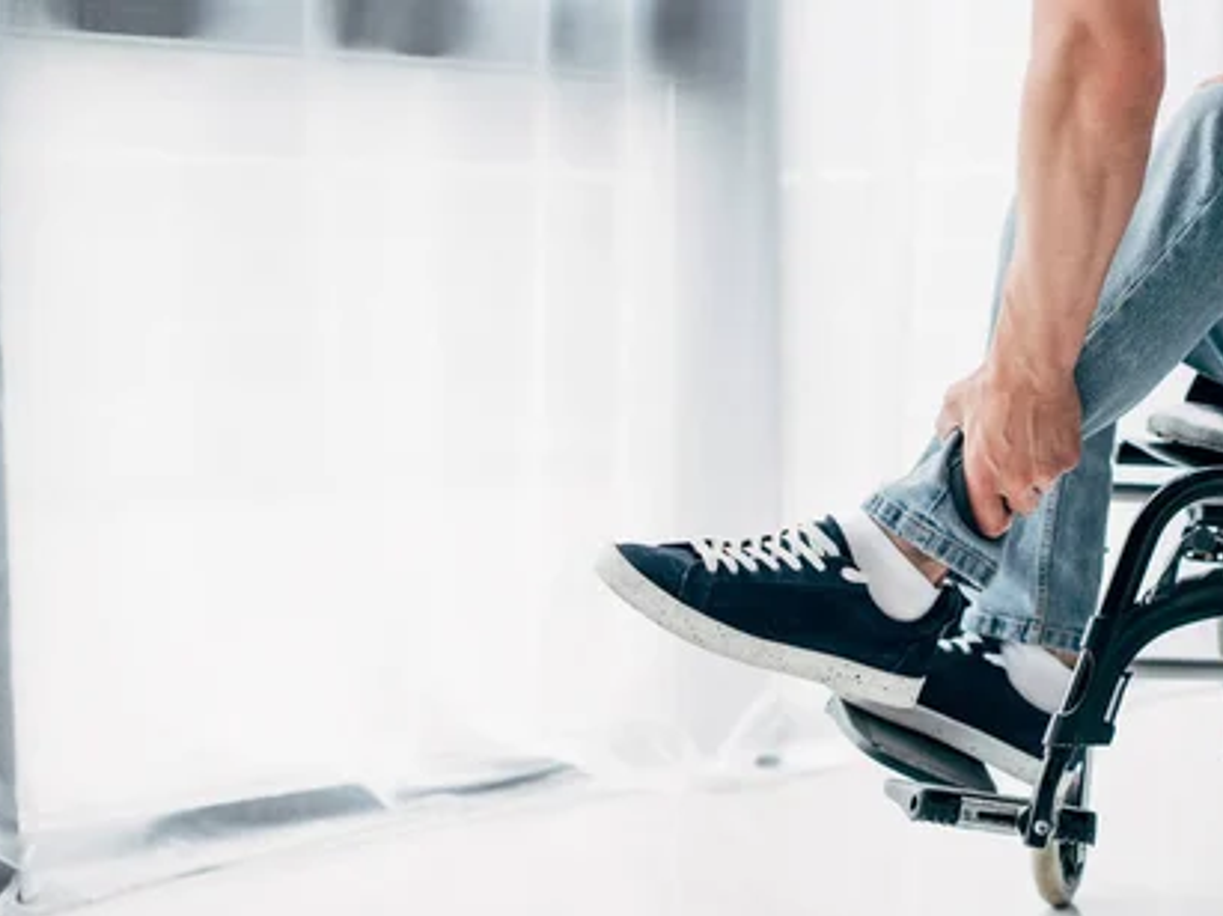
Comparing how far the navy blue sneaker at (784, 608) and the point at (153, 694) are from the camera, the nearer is the navy blue sneaker at (784, 608).
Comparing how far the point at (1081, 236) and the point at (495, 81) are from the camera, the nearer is the point at (1081, 236).
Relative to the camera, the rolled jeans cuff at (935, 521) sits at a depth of 2.67 metres.
